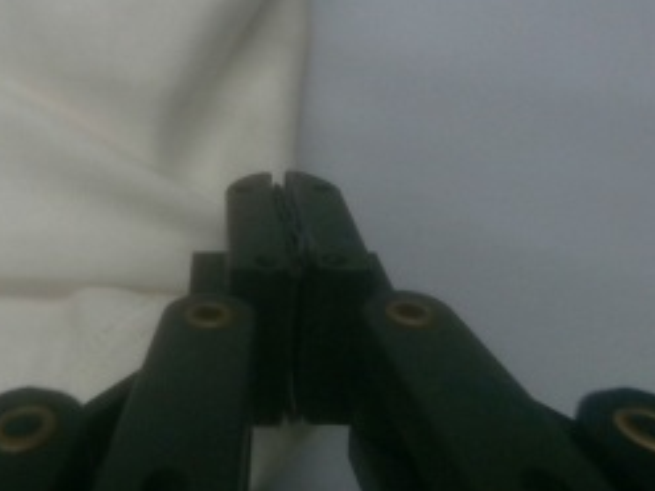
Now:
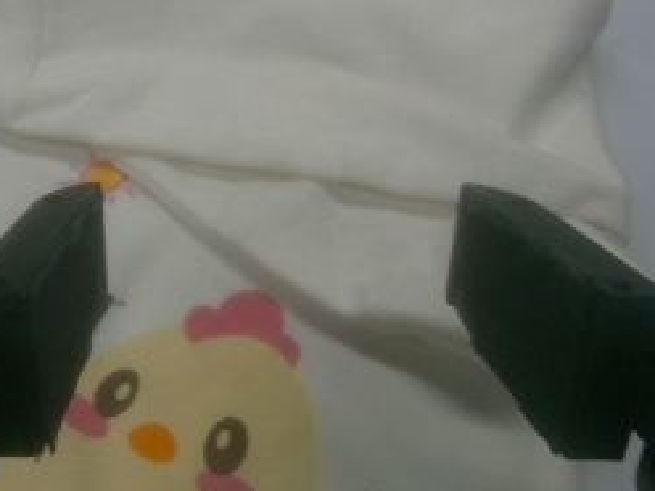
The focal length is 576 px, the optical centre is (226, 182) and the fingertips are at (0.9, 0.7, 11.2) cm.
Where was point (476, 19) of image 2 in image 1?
out of view
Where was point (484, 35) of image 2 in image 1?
out of view
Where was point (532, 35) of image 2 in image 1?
out of view
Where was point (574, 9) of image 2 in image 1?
out of view
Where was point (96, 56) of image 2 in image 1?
out of view
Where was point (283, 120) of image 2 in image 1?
out of view
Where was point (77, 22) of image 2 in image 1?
out of view
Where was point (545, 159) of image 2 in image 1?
[202, 208]
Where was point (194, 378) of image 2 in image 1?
out of view
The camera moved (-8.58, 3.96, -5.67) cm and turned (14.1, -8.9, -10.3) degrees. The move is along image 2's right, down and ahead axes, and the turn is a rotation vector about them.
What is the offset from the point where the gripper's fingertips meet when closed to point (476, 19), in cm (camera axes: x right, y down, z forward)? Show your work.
In image 1: out of view, so can't triangulate
Estimated depth ≈ 21.1 cm
Right of the camera = (x - centre x) * depth / focal length = (476 - 226) * 21.1 / 576 = 9.2 cm
Down from the camera = (y - centre y) * depth / focal length = (19 - 182) * 21.1 / 576 = -6.0 cm
From the fingertips = (right, down, depth) - fingertips = (9.2, -6.0, 21.1) - (0.9, 0.7, 11.2) = (8.3, -6.7, 9.9) cm
Between the fingers? no
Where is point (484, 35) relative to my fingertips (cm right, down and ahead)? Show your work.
In image 1: out of view, so can't triangulate
Estimated depth ≈ 20.8 cm
Right of the camera = (x - centre x) * depth / focal length = (484 - 226) * 20.8 / 576 = 9.3 cm
Down from the camera = (y - centre y) * depth / focal length = (35 - 182) * 20.8 / 576 = -5.3 cm
From the fingertips = (right, down, depth) - fingertips = (9.3, -5.3, 20.8) - (0.9, 0.7, 11.2) = (8.4, -6.0, 9.6) cm
Between the fingers? no
